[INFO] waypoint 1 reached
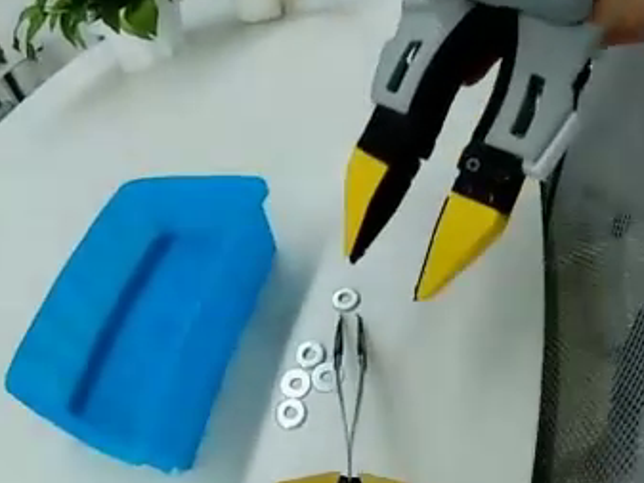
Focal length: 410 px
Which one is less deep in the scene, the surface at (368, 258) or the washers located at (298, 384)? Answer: The washers located at (298, 384)
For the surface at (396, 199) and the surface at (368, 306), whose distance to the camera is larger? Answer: The surface at (368, 306)
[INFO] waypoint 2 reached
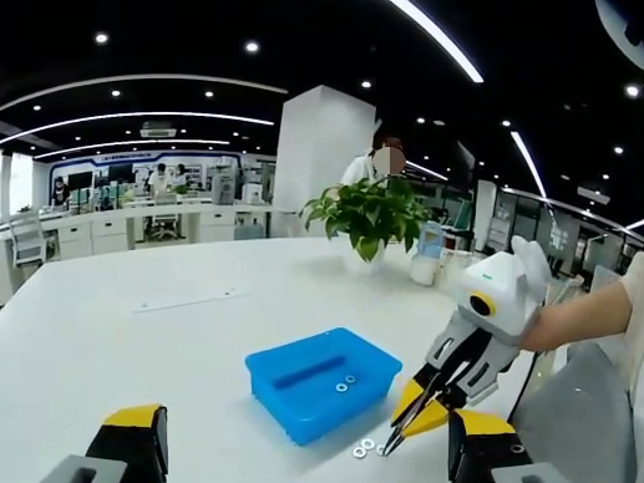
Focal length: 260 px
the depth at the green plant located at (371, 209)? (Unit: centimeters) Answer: About 72.6 centimetres
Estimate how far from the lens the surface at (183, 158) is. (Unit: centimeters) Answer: About 497.5 centimetres
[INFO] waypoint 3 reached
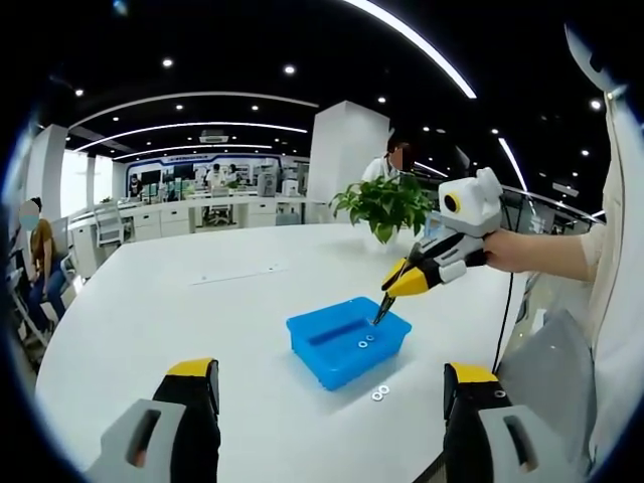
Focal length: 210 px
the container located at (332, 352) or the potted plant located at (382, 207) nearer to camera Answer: The container
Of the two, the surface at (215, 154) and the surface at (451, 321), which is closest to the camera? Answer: The surface at (451, 321)
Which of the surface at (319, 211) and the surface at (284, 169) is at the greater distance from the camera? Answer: The surface at (284, 169)
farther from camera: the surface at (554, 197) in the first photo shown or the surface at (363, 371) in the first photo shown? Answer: The surface at (554, 197) in the first photo shown
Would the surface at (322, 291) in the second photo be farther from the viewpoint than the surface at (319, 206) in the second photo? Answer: No
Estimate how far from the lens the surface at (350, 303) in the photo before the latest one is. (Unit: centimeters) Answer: About 60.9 centimetres
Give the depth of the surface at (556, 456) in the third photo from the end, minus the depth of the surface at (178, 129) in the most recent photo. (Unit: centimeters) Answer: -319.1 centimetres
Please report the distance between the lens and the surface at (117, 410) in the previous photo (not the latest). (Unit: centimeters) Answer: About 19.2 centimetres
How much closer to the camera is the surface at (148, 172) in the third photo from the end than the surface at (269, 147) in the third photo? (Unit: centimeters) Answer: 454.5 centimetres
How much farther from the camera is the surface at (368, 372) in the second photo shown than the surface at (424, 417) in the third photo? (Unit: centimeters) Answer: 13.3 centimetres
